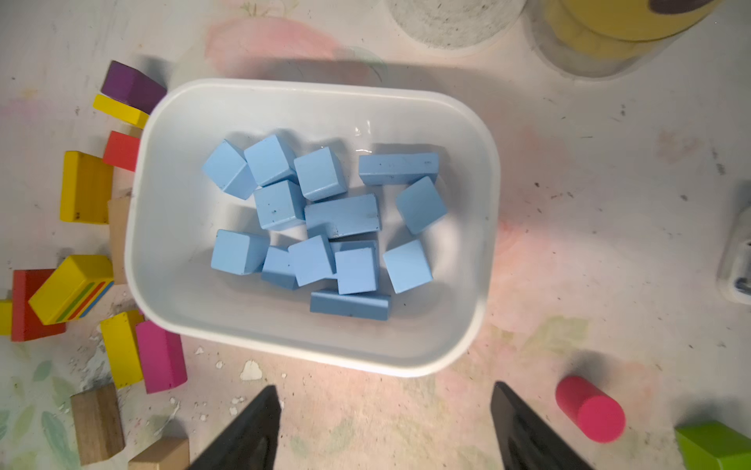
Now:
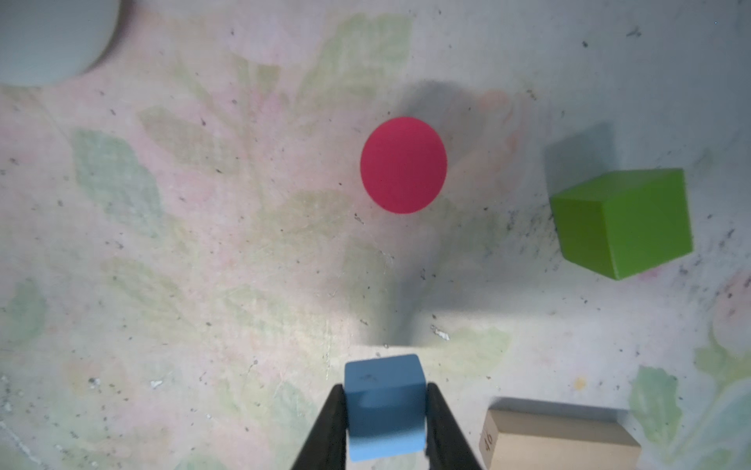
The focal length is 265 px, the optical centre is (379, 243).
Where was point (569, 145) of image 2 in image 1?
[684, 400]
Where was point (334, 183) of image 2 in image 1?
[538, 396]
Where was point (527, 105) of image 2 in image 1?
[657, 373]
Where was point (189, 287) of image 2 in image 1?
[440, 439]
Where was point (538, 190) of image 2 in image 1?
[665, 423]
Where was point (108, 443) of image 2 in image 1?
out of view
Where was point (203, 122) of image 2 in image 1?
[470, 352]
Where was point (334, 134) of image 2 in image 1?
[541, 370]
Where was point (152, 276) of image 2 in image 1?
[421, 427]
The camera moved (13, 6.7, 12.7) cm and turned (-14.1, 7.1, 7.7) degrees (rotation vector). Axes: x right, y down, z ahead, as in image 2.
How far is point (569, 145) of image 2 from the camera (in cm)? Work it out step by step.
In image 1: (684, 400)
Lens distortion: small, but non-square pixels can throw off triangulation
Depth by eye ~ 11.8 cm
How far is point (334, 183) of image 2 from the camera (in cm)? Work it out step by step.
In image 1: (538, 396)
Lens distortion: small, but non-square pixels can throw off triangulation
Depth by eye ~ 12.0 cm
